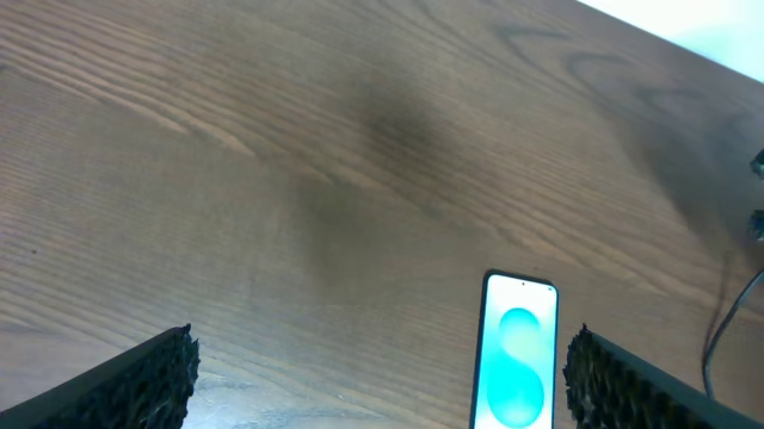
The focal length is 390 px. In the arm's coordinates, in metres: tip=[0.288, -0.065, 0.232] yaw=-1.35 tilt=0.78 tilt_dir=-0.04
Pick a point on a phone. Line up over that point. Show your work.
Phone: pixel (513, 387)
Going straight down, the gripper lands at: (309, 337)
Offset right in the image ≈ 0.179 m
Offset up in the image ≈ -0.042 m
Image right, in the arm's axes = (cos(yaw), sin(yaw)) = (cos(-1.35), sin(-1.35)) = (0.219, -0.976)
Image up, in the arm's axes = (-sin(yaw), cos(yaw)) = (0.976, 0.219)
Move = offset right * image right + offset up * image up = 0.179 * (0.219, -0.976) + (-0.042) * (0.976, 0.219) = (-0.002, -0.184) m
Goal = tip + move = (0.288, -0.065) + (-0.002, -0.184) = (0.286, -0.249) m
Distance to move = sqrt((-0.002)^2 + (-0.184)^2) = 0.184 m
Lined up already (within 0.02 m)? 0.184 >= 0.02, so no
